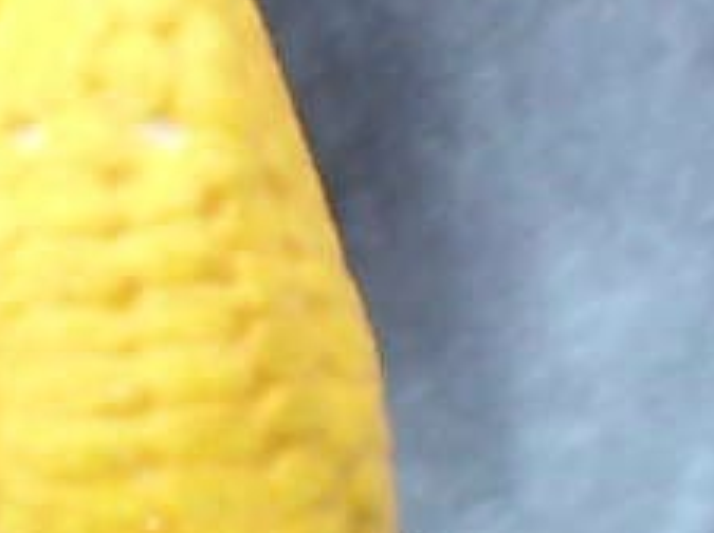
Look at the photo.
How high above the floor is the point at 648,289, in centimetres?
0
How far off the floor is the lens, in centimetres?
15
